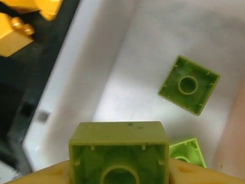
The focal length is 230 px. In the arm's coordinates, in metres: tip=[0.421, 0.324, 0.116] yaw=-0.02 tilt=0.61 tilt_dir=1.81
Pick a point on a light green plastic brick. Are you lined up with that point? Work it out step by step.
Light green plastic brick: pixel (119, 167)
Going straight down, the gripper lands at: (121, 169)
Gap right in the image ≈ 0.003 m
Gap up in the image ≈ 0.005 m
Image right, in the arm's axes = (cos(yaw), sin(yaw)) = (cos(-0.02), sin(-0.02)) = (1.000, -0.020)
Image up, in the arm's axes = (-sin(yaw), cos(yaw)) = (0.020, 1.000)
Move = gap right * image right + gap up * image up = 0.003 * (1.000, -0.020) + 0.005 * (0.020, 1.000) = (0.003, 0.005) m
Goal = tip + move = (0.421, 0.324) + (0.003, 0.005) = (0.424, 0.329) m
Distance to move = sqrt(0.003^2 + 0.005^2) = 0.006 m
Lined up (within 0.02 m)? 0.006 < 0.02, so yes
